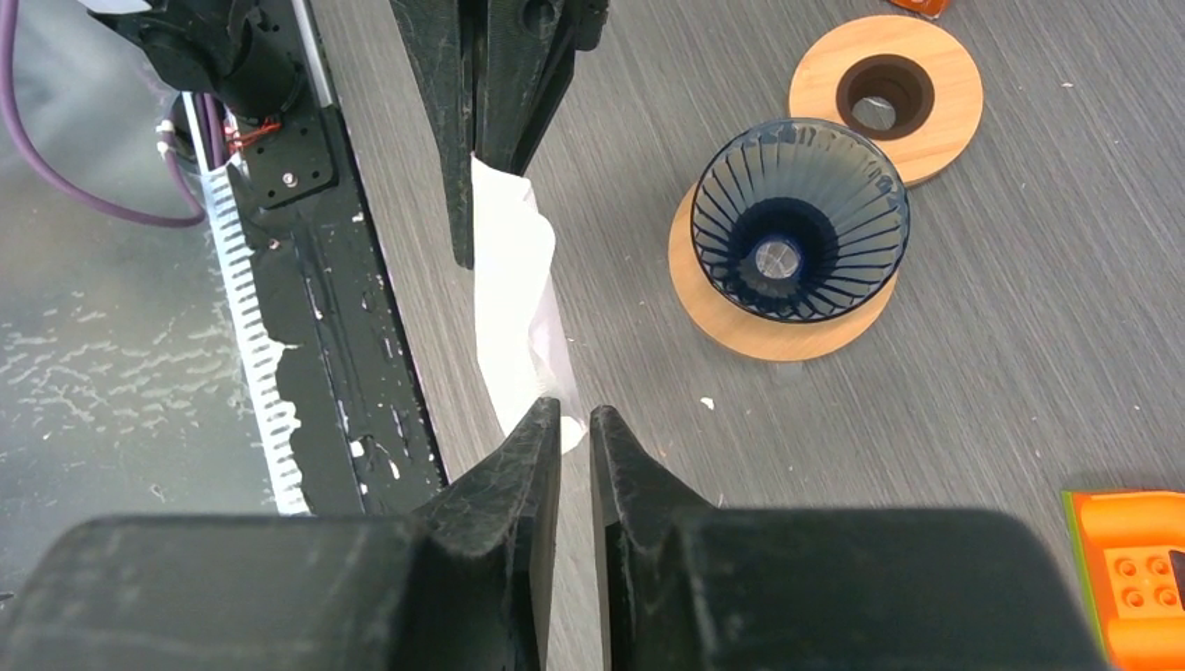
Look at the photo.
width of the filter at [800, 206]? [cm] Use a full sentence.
The width of the filter at [800, 206] is 9.5 cm.

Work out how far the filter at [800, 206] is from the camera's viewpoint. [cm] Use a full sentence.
Seen from the camera, the filter at [800, 206] lies at a depth of 32.2 cm.

